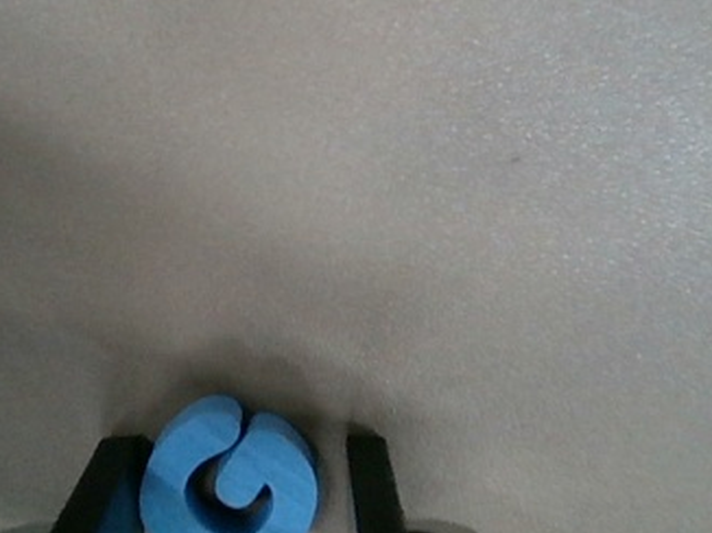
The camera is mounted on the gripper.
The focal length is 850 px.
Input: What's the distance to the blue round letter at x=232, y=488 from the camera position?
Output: 15.0 centimetres
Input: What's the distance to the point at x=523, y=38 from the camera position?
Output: 14.6 centimetres
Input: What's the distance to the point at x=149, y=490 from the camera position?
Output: 14.7 centimetres
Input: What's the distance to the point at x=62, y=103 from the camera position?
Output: 14.3 centimetres
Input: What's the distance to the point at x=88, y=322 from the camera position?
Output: 15.3 centimetres
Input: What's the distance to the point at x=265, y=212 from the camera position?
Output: 15.0 centimetres
